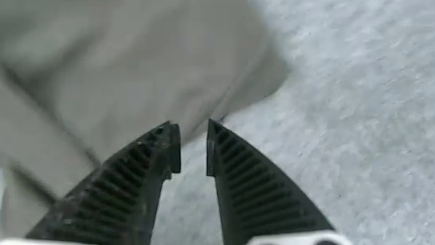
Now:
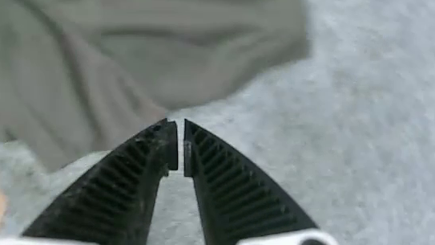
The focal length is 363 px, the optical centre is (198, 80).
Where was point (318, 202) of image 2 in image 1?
hidden
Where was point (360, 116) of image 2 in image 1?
[346, 152]
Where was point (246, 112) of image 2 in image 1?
hidden
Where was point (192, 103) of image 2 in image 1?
hidden
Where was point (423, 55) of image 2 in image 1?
[409, 81]
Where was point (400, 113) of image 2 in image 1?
[393, 144]
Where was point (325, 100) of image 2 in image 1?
[302, 139]
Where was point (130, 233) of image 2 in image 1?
on the gripper
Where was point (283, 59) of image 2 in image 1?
[248, 104]
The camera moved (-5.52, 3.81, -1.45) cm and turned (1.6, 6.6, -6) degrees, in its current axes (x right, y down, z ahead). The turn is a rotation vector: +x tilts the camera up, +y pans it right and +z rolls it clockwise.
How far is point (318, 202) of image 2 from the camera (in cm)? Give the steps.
Same point in image 1: hidden, so can't triangulate
Estimated depth ≈ 29.8 cm
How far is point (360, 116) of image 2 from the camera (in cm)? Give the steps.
Same point in image 1: (346, 152)
Lens distortion: small
With the camera's turn undone = (346, 152) rotated by (-1.6, -6.6, 6) degrees = (292, 172)
Disparity in x = 292 - 360 = -68 px
Pixels from centre = 292 - 198 = 94 px
Depth = (focal length · move right - pixels from centre · move ahead) / disparity = (363 · (-5.52) - 94 · (-1.45)) / (-68) = (-2003.76 - (-136.3)) / (-68) = -1867.46 / (-68) = 27.5 cm
